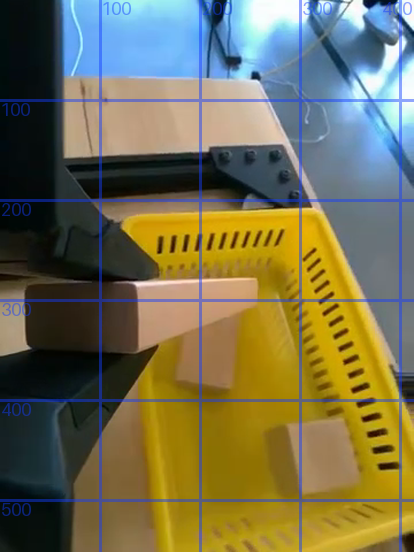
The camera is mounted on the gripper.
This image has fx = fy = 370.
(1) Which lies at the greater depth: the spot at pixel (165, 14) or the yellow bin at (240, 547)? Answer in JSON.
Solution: {"estimate": "spot at pixel (165, 14)"}
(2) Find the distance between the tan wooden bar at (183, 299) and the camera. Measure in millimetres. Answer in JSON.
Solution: {"estimate_mm": 98}
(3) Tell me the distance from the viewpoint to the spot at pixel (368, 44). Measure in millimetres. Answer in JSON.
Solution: {"estimate_mm": 2077}
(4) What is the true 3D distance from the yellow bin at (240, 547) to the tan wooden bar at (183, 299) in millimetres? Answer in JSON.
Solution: {"estimate_mm": 110}
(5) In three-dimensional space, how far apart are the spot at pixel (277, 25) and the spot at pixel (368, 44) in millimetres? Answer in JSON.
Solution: {"estimate_mm": 544}
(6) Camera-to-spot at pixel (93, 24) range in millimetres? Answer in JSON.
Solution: {"estimate_mm": 1633}
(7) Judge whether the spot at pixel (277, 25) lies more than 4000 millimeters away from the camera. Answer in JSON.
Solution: {"estimate": false}
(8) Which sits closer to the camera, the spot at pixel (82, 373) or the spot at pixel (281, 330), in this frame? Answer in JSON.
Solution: {"estimate": "spot at pixel (82, 373)"}
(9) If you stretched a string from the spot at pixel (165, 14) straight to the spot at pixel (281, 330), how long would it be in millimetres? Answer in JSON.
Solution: {"estimate_mm": 2067}
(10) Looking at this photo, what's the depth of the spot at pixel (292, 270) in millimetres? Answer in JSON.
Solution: {"estimate_mm": 226}
